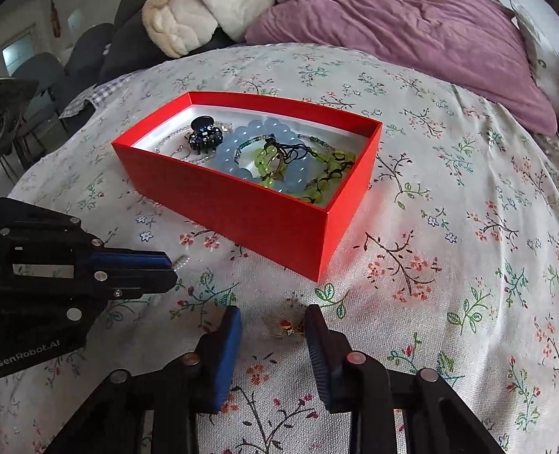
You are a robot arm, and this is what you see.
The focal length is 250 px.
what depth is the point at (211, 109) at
20 cm
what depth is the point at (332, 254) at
14 cm
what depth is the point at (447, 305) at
11 cm
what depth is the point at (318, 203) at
11 cm
